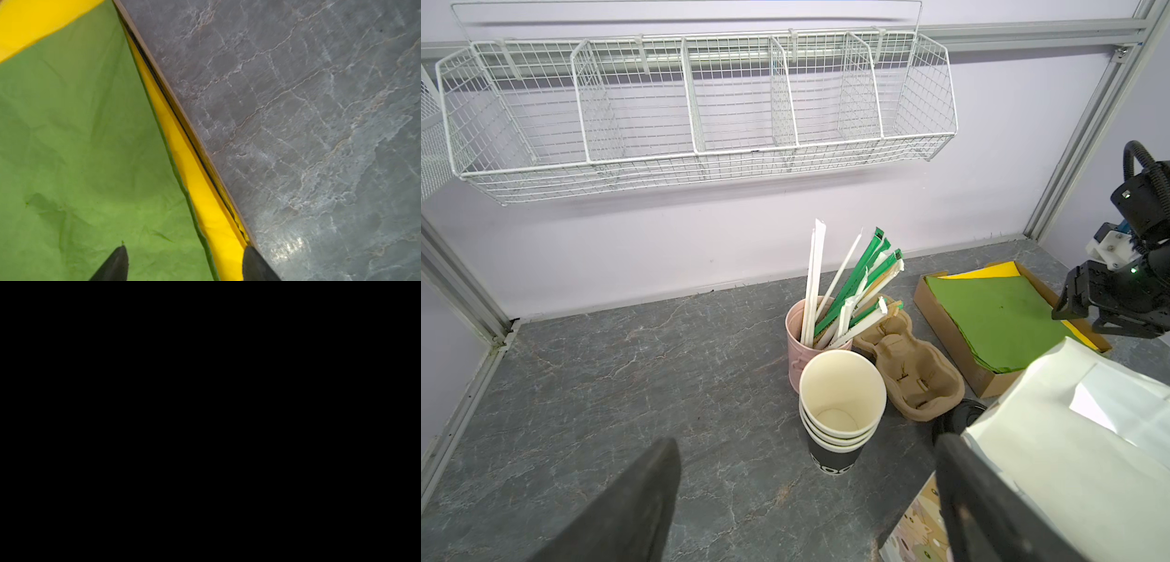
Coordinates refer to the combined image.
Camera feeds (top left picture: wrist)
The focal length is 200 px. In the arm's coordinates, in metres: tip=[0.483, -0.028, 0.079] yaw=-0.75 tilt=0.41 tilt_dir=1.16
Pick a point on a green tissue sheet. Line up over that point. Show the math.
Green tissue sheet: pixel (36, 158)
Where the gripper would land: (187, 234)
Offset right in the picture ≈ -0.093 m
Offset up in the picture ≈ 0.042 m
Picture right, in the arm's axes = (cos(yaw), sin(yaw)) = (cos(-0.75), sin(-0.75)) = (0.732, -0.682)
Picture up, in the arm's axes = (-sin(yaw), cos(yaw)) = (0.682, 0.732)
Move = offset right × picture right + offset up × picture up = -0.093 × (0.732, -0.682) + 0.042 × (0.682, 0.732) = (-0.039, 0.094) m
Target = tip + move = (0.483, -0.028) + (-0.039, 0.094) = (0.444, 0.066) m
Distance to move = √((-0.039)² + 0.094²) = 0.102 m
Lined up to begin with (within 0.02 m)? 0.102 ≥ 0.02, so no
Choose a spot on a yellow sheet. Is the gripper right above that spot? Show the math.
Yellow sheet: pixel (36, 21)
Where the gripper would land: (187, 234)
Offset right in the picture ≈ -0.080 m
Offset up in the picture ≈ 0.112 m
Picture right, in the arm's axes = (cos(yaw), sin(yaw)) = (cos(-0.75), sin(-0.75)) = (0.732, -0.682)
Picture up, in the arm's axes = (-sin(yaw), cos(yaw)) = (0.682, 0.732)
Move = offset right × picture right + offset up × picture up = -0.080 × (0.732, -0.682) + 0.112 × (0.682, 0.732) = (0.018, 0.137) m
Target = tip + move = (0.483, -0.028) + (0.018, 0.137) = (0.501, 0.109) m
Distance to move = √(0.018² + 0.137²) = 0.138 m
Lined up (within 0.02 m)? 0.138 ≥ 0.02, so no
